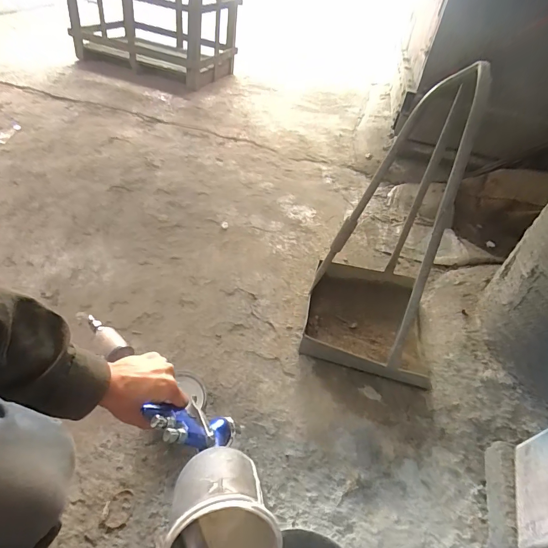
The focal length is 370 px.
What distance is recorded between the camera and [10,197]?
41.31 inches

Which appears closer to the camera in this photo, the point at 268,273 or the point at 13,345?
the point at 13,345

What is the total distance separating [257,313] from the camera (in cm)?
83.4

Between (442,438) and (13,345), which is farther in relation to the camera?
(442,438)

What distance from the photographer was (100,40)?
6.126 feet

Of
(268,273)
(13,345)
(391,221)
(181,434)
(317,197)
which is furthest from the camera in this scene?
(317,197)

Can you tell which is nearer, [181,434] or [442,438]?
[181,434]

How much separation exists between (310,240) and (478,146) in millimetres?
729

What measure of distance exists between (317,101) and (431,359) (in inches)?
66.65

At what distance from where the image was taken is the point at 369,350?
2.561 ft

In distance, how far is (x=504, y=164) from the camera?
48.91 inches

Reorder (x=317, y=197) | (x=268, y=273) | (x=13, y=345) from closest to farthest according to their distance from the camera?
(x=13, y=345), (x=268, y=273), (x=317, y=197)

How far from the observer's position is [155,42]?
7.033ft

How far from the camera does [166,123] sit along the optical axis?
1639 mm

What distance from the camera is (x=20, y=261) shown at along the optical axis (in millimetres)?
883

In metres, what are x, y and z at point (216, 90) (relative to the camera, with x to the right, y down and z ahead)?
(-0.295, -0.945, 1.884)

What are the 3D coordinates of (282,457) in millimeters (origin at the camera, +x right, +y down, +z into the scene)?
(15, 311, 619)

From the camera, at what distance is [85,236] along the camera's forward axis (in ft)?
3.143

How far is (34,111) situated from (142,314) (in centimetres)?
117.8

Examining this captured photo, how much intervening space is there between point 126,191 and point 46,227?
268mm

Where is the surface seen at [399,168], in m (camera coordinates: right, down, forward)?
(0.486, -0.410, 1.417)

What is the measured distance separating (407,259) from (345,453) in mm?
620

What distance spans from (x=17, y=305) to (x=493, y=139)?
4.737ft
